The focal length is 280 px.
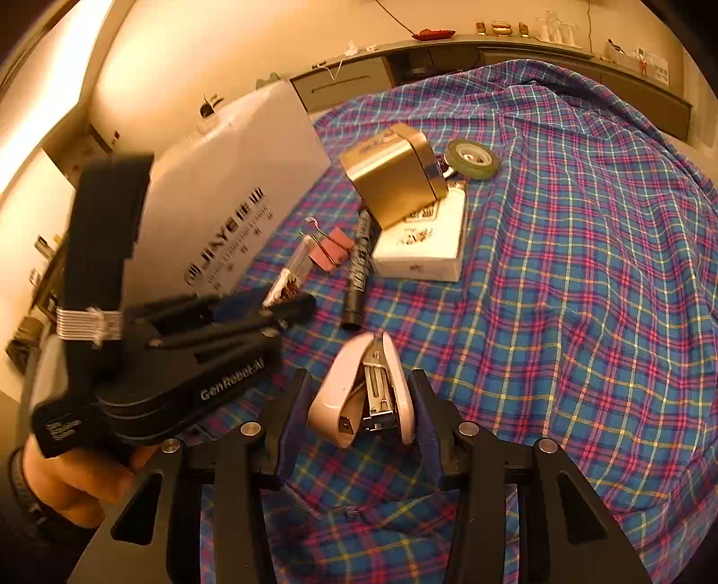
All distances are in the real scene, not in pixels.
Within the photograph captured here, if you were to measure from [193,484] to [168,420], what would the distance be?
25 mm

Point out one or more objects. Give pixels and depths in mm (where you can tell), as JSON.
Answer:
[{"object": "pink stapler", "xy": [366, 391], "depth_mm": 111}, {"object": "tube", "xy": [291, 274]}, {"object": "dark shelf", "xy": [449, 59]}, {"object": "plaid cloth", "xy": [583, 292], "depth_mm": 124}]

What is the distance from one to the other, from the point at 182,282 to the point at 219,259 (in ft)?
0.131

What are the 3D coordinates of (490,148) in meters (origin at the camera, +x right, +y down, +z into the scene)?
(0.133, -0.156, 0.223)

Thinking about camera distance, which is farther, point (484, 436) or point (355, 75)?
point (355, 75)

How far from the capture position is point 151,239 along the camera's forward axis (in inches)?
6.02

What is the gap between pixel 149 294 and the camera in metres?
0.162

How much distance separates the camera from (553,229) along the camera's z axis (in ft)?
0.502

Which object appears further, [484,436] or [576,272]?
[576,272]

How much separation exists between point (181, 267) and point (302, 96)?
67.17 inches

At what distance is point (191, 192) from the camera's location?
0.170 metres

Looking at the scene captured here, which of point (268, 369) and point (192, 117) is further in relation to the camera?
point (192, 117)

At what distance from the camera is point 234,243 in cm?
22.1

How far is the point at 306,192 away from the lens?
0.277m

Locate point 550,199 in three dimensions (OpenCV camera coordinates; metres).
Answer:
(0.150, -0.081, 0.166)

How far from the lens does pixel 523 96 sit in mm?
228

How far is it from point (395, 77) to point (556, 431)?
159.1 cm

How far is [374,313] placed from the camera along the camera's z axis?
0.567 ft
